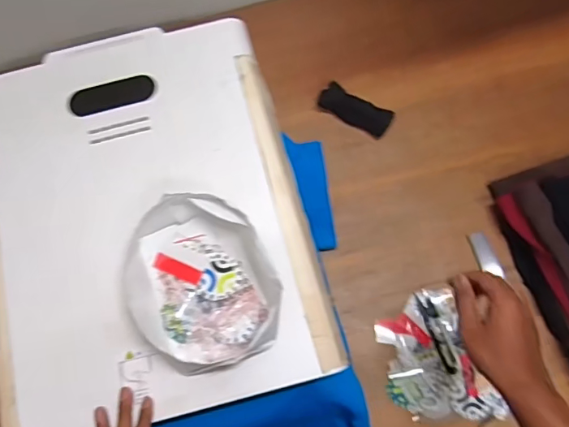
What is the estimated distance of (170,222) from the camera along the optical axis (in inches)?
22.38

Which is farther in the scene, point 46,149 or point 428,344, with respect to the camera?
point 428,344

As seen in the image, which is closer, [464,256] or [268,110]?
[268,110]

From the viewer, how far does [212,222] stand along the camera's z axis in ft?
1.868

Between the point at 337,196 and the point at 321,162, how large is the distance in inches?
2.49

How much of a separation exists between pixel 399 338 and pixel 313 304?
222 mm

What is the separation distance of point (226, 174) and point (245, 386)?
0.857 ft

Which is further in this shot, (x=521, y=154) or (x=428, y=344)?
(x=521, y=154)

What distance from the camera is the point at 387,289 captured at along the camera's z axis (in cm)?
72.9

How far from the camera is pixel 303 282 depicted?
56.1 cm

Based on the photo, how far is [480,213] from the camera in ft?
2.520

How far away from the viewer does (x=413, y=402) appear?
2.218ft

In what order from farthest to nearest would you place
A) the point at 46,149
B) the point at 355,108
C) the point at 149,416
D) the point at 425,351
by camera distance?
1. the point at 355,108
2. the point at 425,351
3. the point at 46,149
4. the point at 149,416

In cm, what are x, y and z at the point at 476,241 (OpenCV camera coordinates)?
(29.5, 4.3, 75.3)

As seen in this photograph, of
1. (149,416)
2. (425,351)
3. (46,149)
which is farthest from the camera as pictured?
(425,351)

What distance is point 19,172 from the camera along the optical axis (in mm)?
591

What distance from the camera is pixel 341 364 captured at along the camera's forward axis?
543 millimetres

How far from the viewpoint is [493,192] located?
77.4 centimetres

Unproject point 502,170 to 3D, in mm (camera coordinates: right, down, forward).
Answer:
(355, -69, 803)

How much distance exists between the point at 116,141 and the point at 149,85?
9.3 cm

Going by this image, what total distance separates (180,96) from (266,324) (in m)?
0.329

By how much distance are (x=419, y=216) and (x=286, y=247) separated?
27.8cm

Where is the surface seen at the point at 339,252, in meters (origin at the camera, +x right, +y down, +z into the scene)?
(0.085, 0.062, 0.744)
